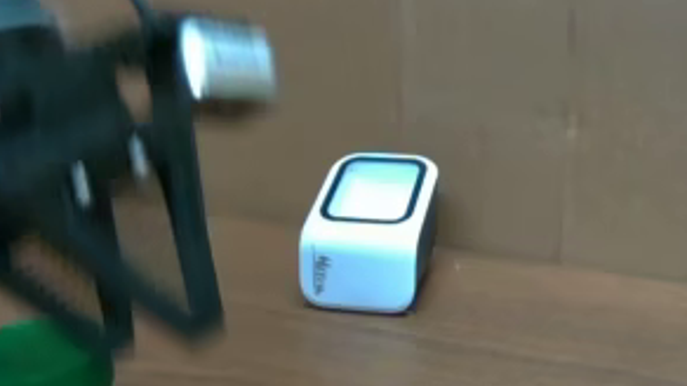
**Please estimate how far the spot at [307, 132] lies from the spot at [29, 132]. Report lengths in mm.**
483 millimetres

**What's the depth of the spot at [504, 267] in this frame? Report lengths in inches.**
24.9 inches

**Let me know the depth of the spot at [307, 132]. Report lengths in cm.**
73.0 centimetres

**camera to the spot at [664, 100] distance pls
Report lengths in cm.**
55.9 centimetres

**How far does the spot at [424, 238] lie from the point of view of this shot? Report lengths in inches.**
22.9 inches

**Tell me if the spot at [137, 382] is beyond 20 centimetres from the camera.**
yes

